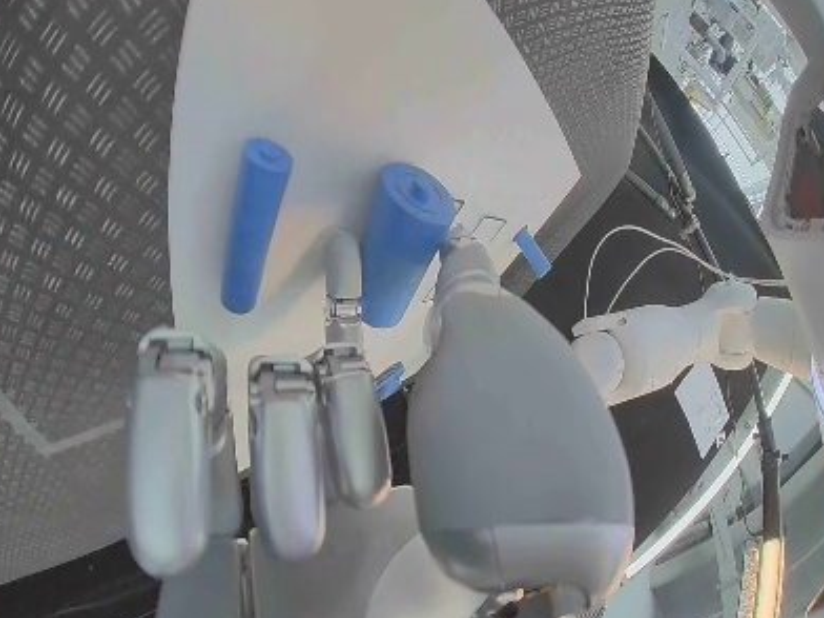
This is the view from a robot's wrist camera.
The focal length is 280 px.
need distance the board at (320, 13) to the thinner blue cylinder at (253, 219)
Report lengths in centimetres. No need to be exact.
The distance is about 5 centimetres.
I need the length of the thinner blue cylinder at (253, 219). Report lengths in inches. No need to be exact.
My estimate is 2 inches.
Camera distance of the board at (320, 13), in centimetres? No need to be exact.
The camera is 5 centimetres from the board at (320, 13).
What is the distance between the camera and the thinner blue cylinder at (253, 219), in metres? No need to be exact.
About 0.07 metres.
